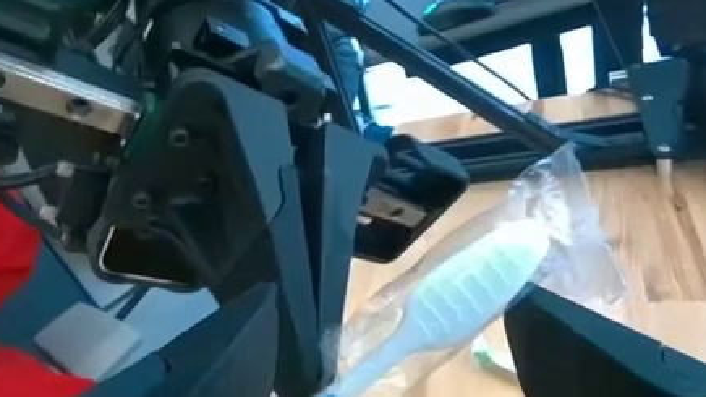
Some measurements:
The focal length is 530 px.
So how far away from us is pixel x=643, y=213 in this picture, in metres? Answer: 0.443
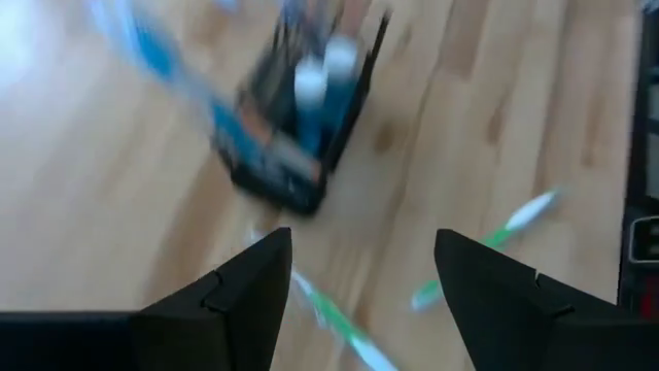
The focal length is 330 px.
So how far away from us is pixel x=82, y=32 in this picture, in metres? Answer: 0.336
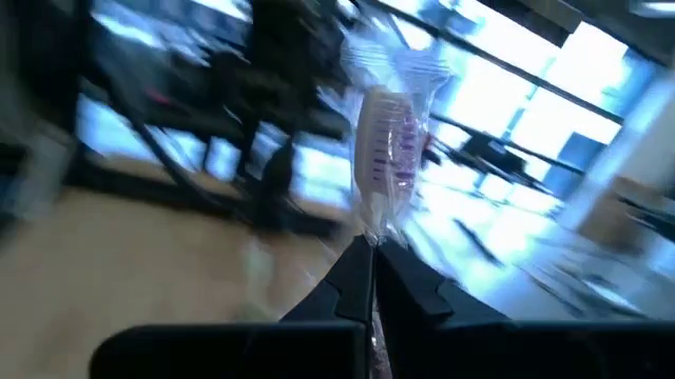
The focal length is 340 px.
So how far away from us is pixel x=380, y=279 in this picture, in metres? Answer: 0.088
